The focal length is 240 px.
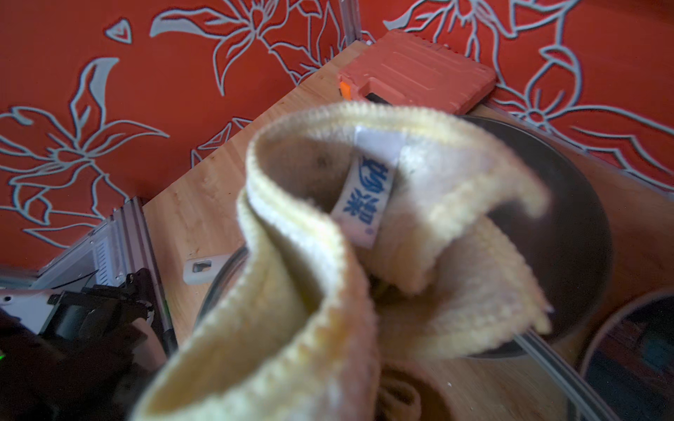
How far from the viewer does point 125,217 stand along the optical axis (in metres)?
0.590

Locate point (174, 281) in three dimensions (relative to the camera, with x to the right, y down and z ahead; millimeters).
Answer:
(-309, 143, 469)

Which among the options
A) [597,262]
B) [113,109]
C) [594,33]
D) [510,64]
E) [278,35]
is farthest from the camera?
[278,35]

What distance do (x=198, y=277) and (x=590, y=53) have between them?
604mm

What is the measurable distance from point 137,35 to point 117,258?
0.438 meters

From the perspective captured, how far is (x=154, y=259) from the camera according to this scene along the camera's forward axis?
513 millimetres

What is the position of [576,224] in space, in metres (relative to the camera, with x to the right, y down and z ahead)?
(0.290, 0.022, 0.276)

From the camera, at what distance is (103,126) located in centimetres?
49.5

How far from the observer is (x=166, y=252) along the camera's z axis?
50.7 cm

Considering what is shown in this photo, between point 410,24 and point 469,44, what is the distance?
0.473 ft

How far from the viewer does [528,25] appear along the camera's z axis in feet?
1.178

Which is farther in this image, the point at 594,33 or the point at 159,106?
the point at 159,106

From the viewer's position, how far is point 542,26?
0.347 metres

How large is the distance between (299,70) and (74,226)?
2.236 ft

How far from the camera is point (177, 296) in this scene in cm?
45.3

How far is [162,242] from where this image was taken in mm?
523

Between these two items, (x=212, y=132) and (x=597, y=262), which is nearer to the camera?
(x=597, y=262)

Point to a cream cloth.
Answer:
(291, 291)
